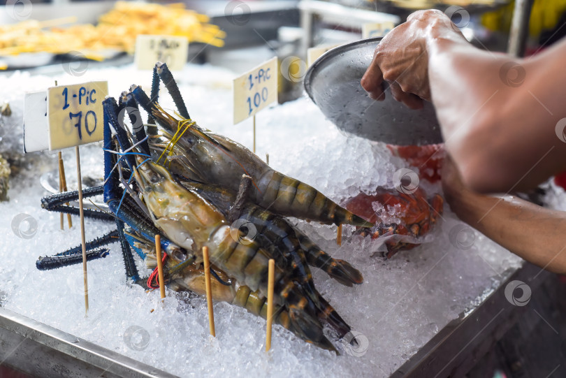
<question>Does the white price card at x=75, y=114 stretch wider than 100 millimeters?
1) No
2) Yes</question>
<answer>1</answer>
<question>Length of the stainless steel bowl?
1) 257 millimeters
2) 161 millimeters</question>
<answer>2</answer>
<question>Edge to edge, how wide is the wooden skewer at x=82, y=231, in mm? Roughly is fine.</question>
<answer>3 millimeters</answer>
